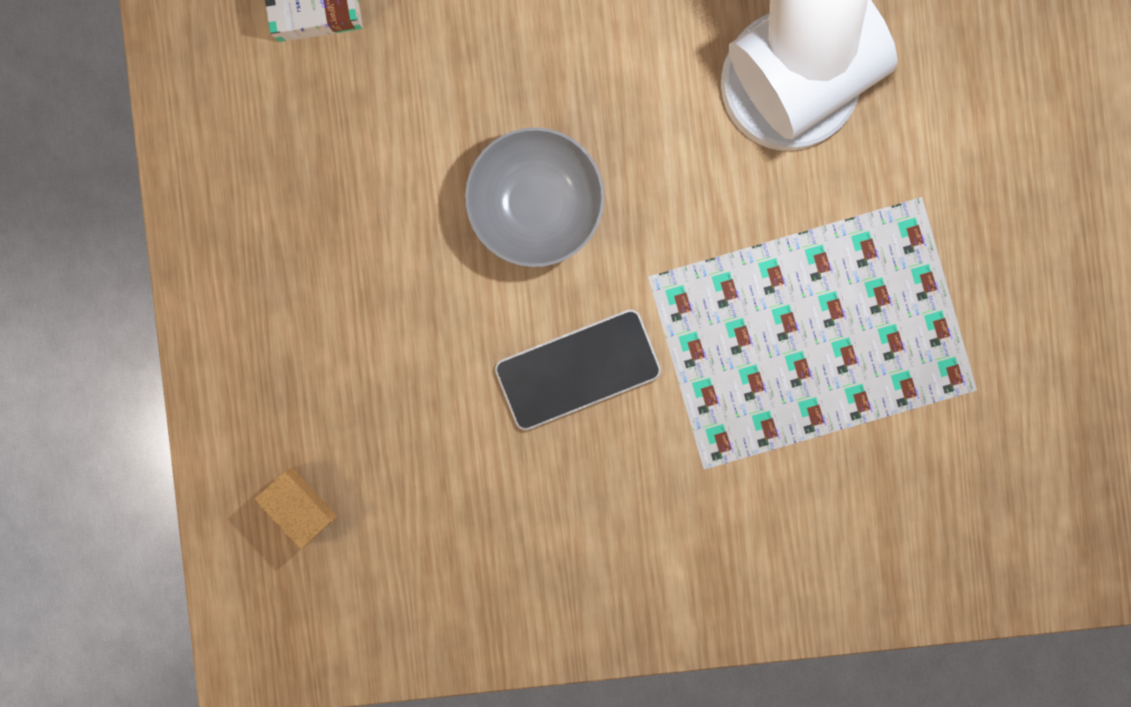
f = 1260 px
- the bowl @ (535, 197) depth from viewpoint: 1.31 m
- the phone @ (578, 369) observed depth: 1.31 m
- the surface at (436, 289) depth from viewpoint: 1.31 m
